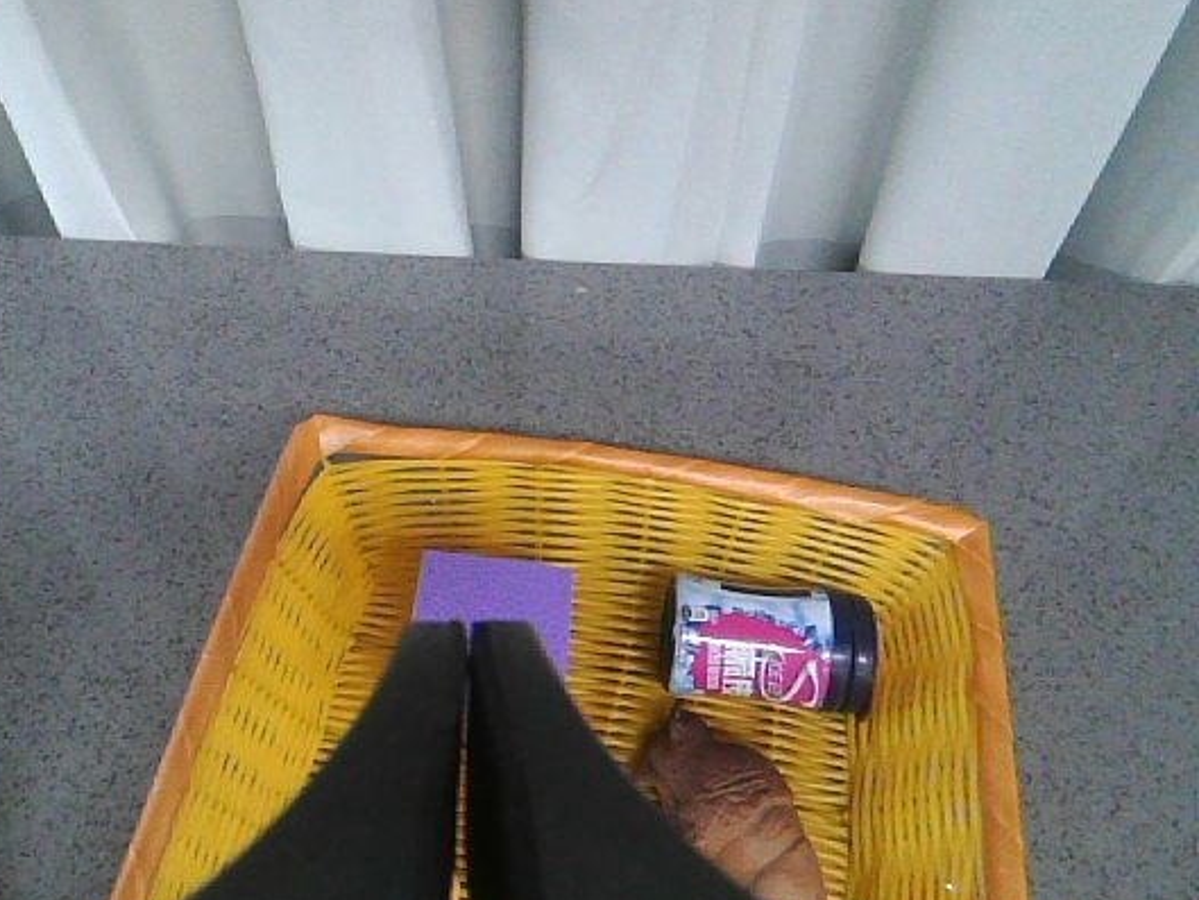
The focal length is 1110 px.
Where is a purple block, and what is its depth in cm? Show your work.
Pixel: (465, 588)
Edge pixels: (419, 596), (573, 622)
Span in the image = sqrt((573 - 419)^2 + (622 - 596)^2) = 156 px
True span ≈ 5.9 cm
Distance from the camera = focal length * true span / span in the image = 1110 * 5.9 / 156 = 42.0 cm
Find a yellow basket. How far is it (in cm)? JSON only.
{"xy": [910, 787], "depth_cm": 41.3}
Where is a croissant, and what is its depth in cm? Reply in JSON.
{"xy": [717, 787], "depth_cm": 41.5}
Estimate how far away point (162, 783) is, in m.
0.385
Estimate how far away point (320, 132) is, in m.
0.549
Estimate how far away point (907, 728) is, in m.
0.426
